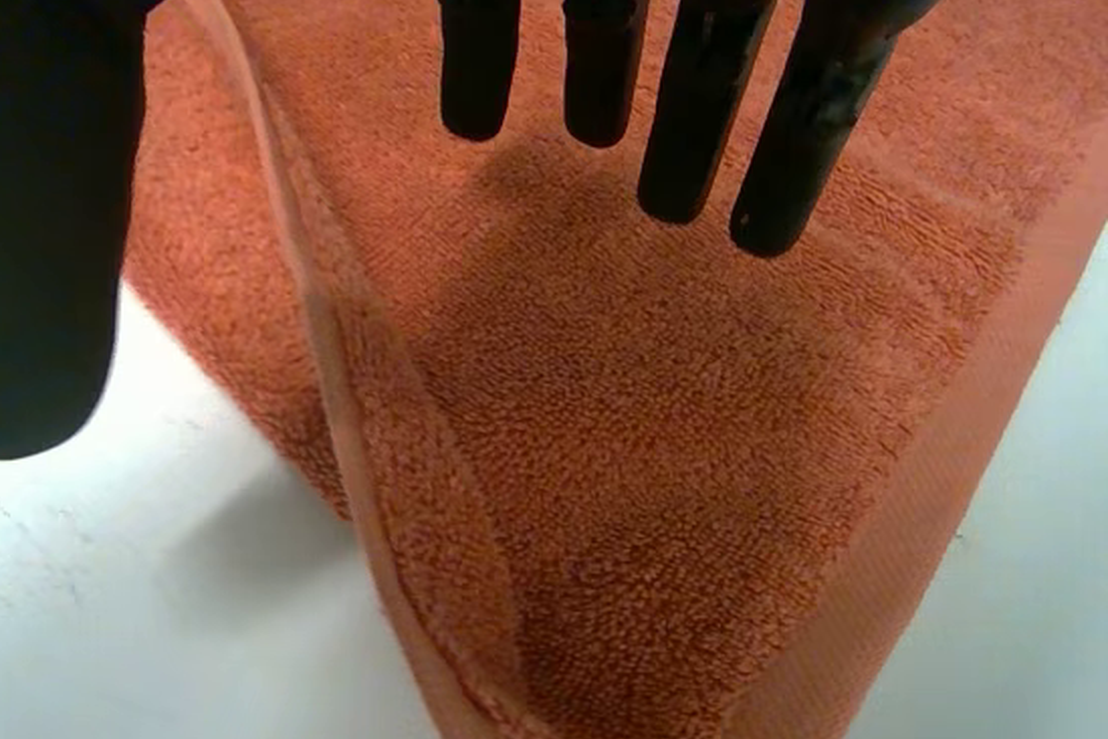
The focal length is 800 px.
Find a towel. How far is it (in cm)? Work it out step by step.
Location: (665, 372)
Edges: (227, 388), (1018, 398)
Apparent size = √((1018 - 227)² + (398 - 388)²) = 791 px
Physical size ≈ 18.9 cm
Depth = focal length · physical size / apparent size = 800 · 18.9 / 791 = 19.1 cm
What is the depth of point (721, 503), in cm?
17.4
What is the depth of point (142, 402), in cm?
18.0
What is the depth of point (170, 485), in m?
0.172
